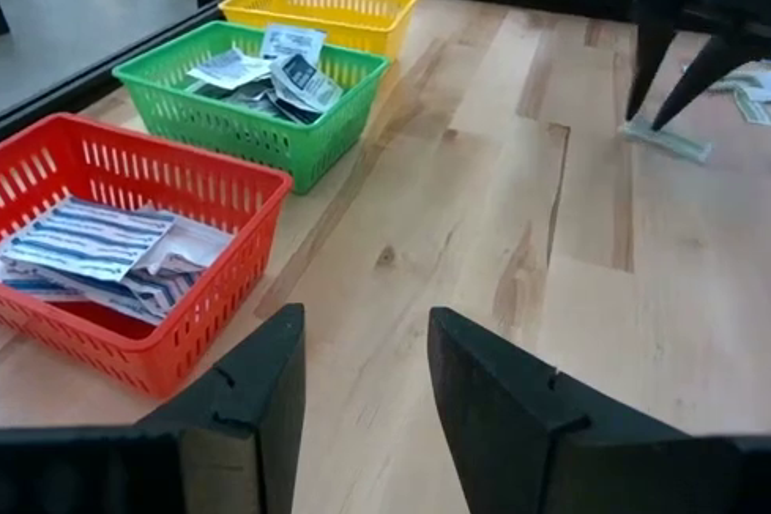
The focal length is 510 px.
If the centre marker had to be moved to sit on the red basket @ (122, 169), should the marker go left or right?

left

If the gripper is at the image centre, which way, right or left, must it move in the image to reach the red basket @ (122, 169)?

left

